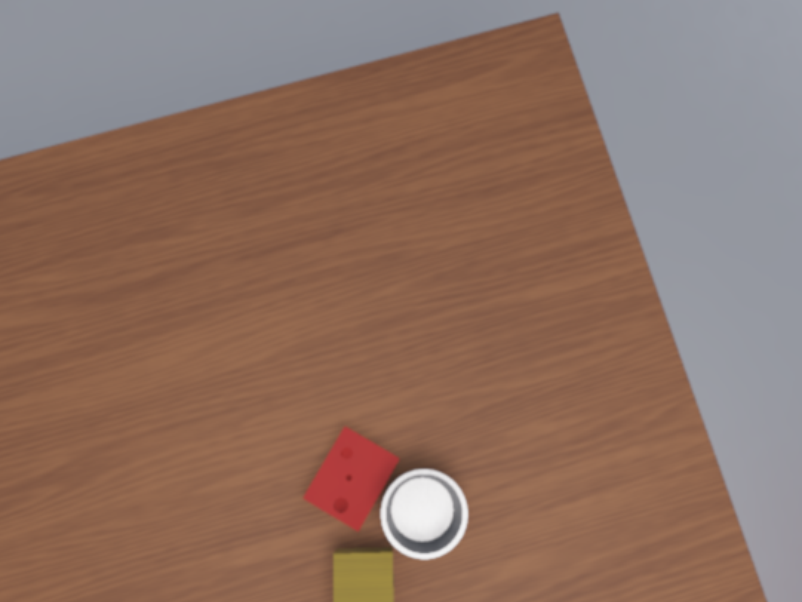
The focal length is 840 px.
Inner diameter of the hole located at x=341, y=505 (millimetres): 18 millimetres
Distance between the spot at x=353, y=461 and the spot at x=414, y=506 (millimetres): 96 millimetres
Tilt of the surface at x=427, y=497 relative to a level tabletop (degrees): 0°
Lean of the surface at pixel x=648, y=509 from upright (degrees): 90°
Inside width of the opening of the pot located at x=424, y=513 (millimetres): 93 millimetres
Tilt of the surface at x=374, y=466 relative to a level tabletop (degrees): 0°
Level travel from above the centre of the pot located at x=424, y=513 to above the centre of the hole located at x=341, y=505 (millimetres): 102 millimetres
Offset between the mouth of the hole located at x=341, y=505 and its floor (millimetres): 12 millimetres
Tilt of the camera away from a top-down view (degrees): 10°
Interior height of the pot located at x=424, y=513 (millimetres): 72 millimetres
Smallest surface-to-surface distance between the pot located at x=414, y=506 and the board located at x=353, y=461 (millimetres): 12 millimetres
